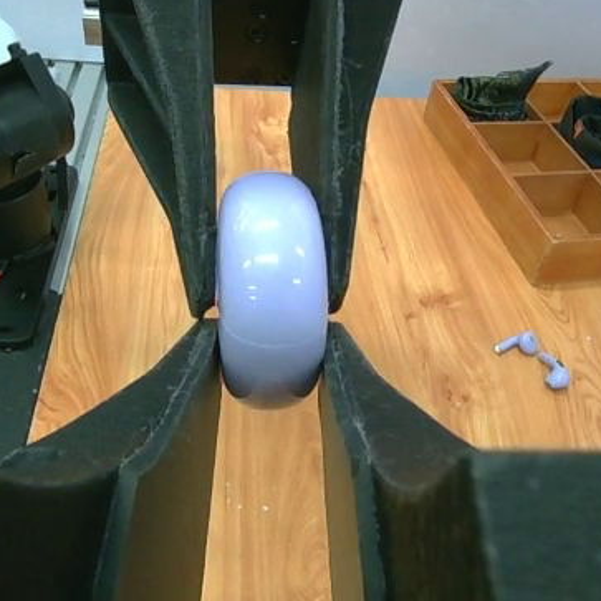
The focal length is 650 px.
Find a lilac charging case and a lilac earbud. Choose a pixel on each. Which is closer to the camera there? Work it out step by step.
Lilac charging case: pixel (269, 232), depth ≈ 12.0 cm
Lilac earbud: pixel (527, 343), depth ≈ 47.2 cm
Depths: 12.0 < 47.2
Answer: lilac charging case
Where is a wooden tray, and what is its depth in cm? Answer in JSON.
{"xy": [575, 222], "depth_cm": 59.7}
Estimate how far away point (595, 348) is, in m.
0.486
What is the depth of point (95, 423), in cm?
8.9
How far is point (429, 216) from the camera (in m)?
0.585
